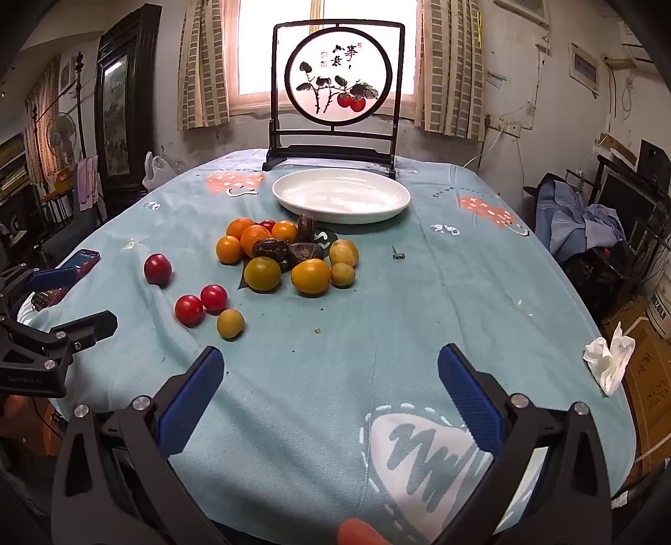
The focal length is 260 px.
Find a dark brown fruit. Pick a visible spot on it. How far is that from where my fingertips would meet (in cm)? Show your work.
Where the fingertips would meet: pixel (334, 344), depth ≈ 12.9 cm
Dark brown fruit: pixel (276, 248), depth ≈ 28.0 cm
Ahead = object depth - fingertip depth = 28.0 - 12.9 = 15.1 cm
Right of the fingertips ≈ -6.3 cm
Down from the fingertips ≈ -6.4 cm
Distance = sqrt(ahead^2 + right^2 + down^2) = sqrt(15.1^2 + (-6.3)^2 + (-6.4)^2) = 17.6 cm
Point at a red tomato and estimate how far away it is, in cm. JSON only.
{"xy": [189, 313], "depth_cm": 22.5}
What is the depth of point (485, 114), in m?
0.85
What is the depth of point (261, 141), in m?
1.26
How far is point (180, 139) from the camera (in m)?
1.29
